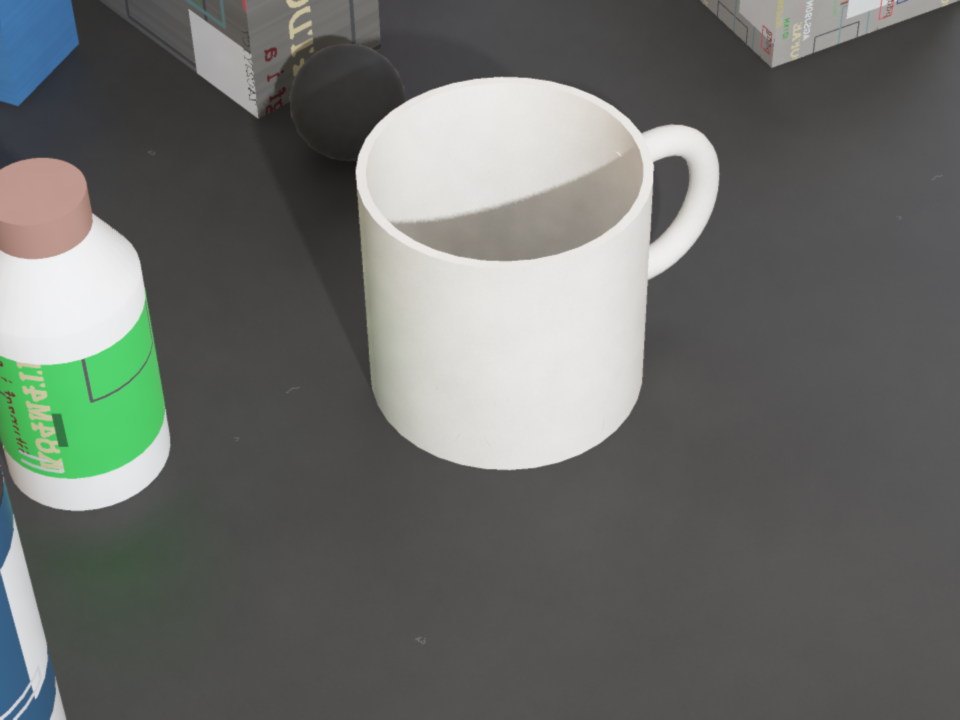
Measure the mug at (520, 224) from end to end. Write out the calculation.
Actual size ≈ 12.5 cm
Edge pixels: (441, 457), (568, 86)
Apparent size = √((568 - 441)² + (457 - 86)²) = 392 px
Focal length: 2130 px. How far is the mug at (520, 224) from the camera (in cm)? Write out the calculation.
Distance from the camera = focal length × actual size / apparent size = 2130 × 12.5 / 392 = 67.9 cm
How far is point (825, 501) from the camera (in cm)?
67.1
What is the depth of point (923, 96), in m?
0.816
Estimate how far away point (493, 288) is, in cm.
62.7
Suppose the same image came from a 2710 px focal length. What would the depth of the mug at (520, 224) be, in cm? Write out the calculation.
Distance from the camera = focal length × actual size / apparent size = 2710 × 12.5 / 392 = 86.4 cm
